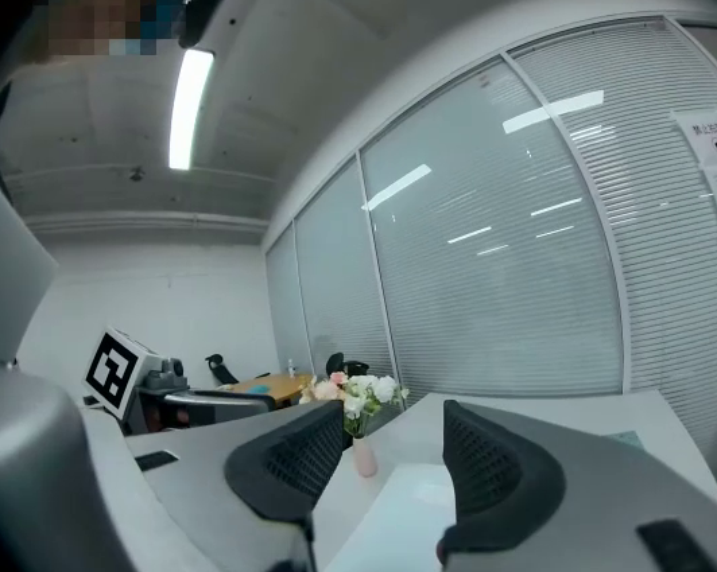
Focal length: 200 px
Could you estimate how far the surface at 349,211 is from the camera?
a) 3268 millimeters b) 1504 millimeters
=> b
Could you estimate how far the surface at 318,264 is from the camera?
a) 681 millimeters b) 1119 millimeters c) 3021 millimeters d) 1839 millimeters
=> d
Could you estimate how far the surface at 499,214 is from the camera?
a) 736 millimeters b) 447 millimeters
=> a
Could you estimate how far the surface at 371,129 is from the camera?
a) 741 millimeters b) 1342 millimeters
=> b
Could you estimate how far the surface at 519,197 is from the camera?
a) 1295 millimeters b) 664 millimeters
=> b
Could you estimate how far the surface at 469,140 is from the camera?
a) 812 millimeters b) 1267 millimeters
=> a
